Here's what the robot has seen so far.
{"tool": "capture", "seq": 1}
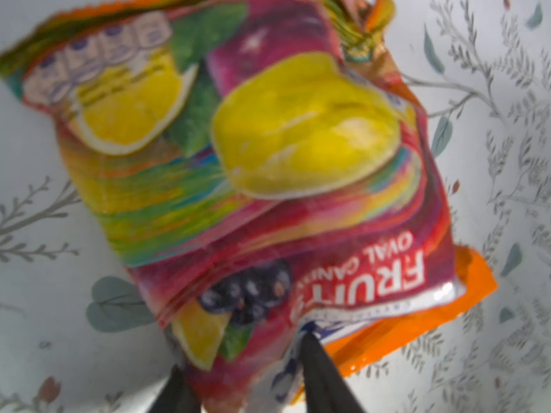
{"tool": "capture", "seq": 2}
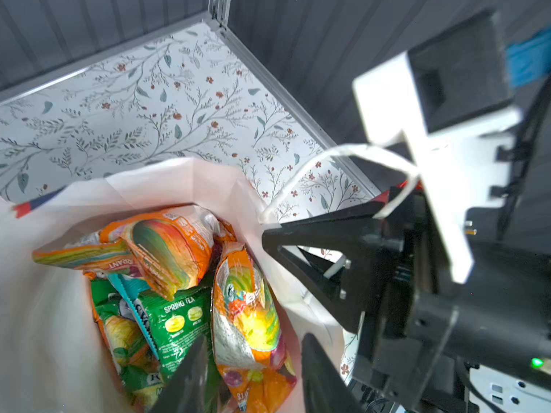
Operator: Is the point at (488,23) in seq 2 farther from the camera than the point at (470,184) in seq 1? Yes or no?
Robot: no
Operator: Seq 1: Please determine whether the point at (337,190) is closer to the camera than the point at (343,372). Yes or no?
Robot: yes
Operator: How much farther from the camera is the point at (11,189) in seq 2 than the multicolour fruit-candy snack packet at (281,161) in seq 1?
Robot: 277 mm
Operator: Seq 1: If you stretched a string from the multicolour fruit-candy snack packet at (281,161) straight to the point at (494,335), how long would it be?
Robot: about 231 mm
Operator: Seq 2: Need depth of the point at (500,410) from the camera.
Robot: about 281 mm
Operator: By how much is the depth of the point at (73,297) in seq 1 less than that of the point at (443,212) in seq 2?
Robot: 26 mm
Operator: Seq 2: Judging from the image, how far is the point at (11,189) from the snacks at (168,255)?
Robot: about 357 mm
